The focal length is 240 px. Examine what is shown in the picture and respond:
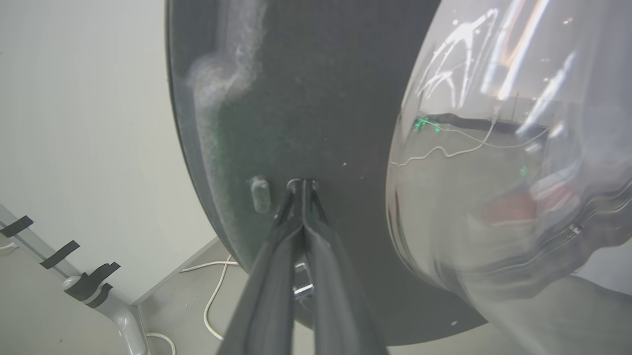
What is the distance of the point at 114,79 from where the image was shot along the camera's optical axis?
0.419 m

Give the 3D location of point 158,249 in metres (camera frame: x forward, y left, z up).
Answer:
(0.611, 0.396, -0.202)

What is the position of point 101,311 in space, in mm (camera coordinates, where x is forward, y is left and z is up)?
(533, 488, -325)

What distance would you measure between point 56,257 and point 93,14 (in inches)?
19.12

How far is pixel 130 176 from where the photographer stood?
0.497 meters

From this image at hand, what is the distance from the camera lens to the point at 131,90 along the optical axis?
44.4 cm

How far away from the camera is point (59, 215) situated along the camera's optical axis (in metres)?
0.457

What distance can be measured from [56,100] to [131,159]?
0.513 feet

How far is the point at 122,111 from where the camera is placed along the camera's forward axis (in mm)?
442

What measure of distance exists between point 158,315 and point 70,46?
2.252ft

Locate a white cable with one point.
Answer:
[216,291]

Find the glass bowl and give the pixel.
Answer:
(508, 162)

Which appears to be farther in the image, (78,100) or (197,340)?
(197,340)

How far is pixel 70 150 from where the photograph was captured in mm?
432

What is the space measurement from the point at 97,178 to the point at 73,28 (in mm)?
269

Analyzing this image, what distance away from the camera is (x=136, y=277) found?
0.600 meters

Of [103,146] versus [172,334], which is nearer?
[103,146]

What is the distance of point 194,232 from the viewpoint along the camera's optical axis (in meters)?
0.663

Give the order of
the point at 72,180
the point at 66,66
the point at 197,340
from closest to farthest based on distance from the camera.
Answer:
1. the point at 66,66
2. the point at 72,180
3. the point at 197,340
